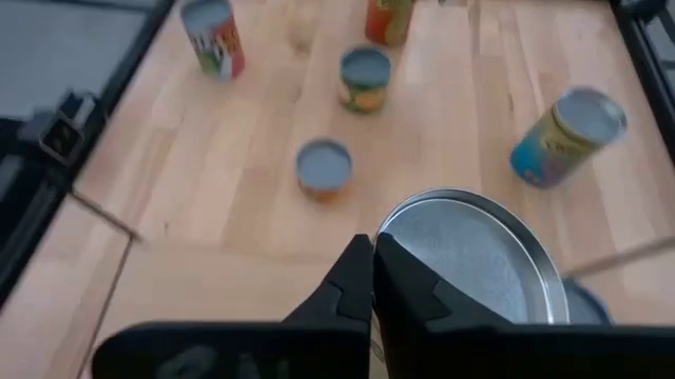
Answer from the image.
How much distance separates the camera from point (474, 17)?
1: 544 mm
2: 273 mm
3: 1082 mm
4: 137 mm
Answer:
1: 544 mm
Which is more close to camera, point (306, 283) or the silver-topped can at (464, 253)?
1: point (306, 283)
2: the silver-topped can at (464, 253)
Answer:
2: the silver-topped can at (464, 253)
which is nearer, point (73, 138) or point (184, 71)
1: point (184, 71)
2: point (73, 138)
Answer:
2: point (73, 138)
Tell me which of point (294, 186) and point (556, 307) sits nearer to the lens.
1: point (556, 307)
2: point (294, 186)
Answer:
1: point (556, 307)
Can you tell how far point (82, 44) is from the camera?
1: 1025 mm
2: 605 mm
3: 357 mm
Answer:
2: 605 mm
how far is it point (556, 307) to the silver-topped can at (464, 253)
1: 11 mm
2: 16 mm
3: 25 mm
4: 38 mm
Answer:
4: 38 mm
